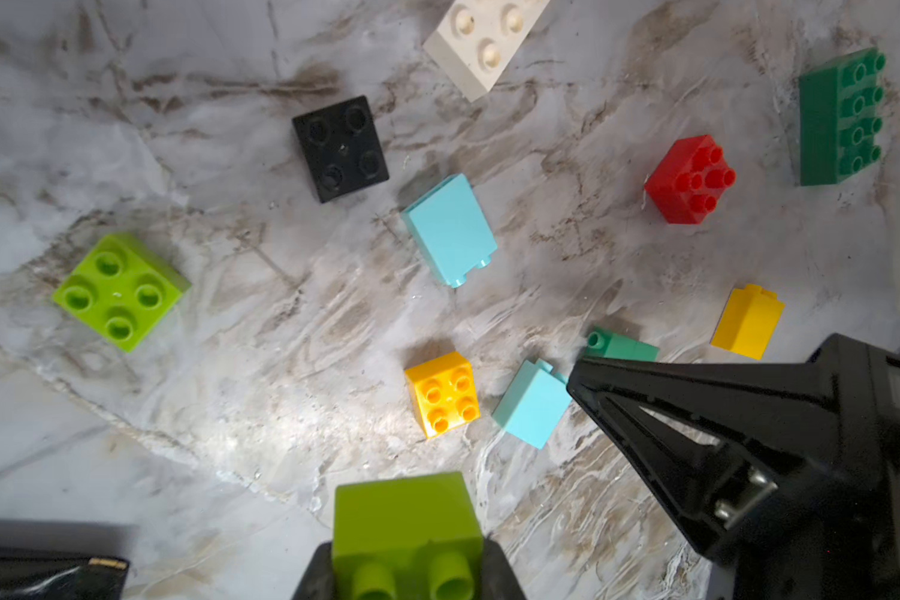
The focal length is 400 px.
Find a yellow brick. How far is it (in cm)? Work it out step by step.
Position in the image: (749, 319)
Edges: (724, 311), (773, 331)
Apparent size = √((773 - 724)² + (331 - 311)²) = 53 px
Physical size ≈ 3.5 cm
Distance = focal length · physical size / apparent size = 400 · 3.5 / 53 = 26.4 cm
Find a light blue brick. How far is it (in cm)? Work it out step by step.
Position in the image: (446, 222)
Edges: (430, 190), (473, 268)
Apparent size = √((473 - 430)² + (268 - 190)²) = 89 px
Physical size ≈ 4.0 cm
Distance = focal length · physical size / apparent size = 400 · 4.0 / 89 = 18.0 cm
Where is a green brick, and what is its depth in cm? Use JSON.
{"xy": [123, 289], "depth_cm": 15.4}
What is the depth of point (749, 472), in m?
0.137
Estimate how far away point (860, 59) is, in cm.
23.0
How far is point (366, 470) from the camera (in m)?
0.227
